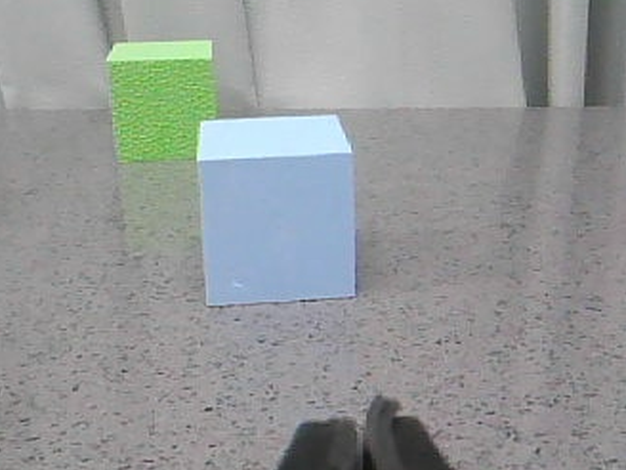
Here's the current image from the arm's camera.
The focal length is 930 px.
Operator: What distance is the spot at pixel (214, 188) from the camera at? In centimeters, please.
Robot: 35.7 centimeters
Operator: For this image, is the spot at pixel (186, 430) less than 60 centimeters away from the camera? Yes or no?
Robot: yes
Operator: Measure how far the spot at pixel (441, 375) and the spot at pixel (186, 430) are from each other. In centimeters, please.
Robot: 8.8 centimeters
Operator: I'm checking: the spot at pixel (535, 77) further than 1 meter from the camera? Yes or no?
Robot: no
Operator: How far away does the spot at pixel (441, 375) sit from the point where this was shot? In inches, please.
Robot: 12.5 inches
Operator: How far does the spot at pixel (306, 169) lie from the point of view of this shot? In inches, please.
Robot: 14.1 inches
